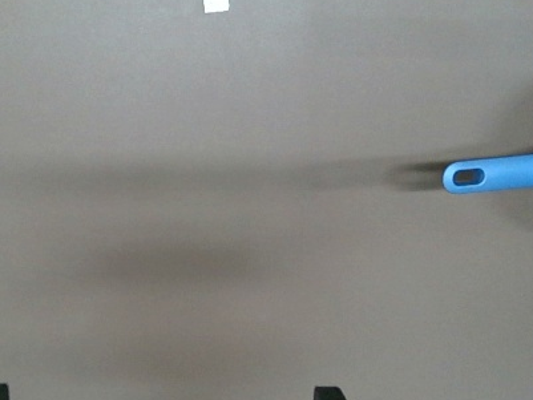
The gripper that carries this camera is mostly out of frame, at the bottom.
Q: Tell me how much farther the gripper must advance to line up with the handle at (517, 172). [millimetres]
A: 298 mm
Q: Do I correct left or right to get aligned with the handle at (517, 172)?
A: right
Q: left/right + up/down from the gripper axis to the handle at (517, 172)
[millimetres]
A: right by 297 mm, then up by 62 mm
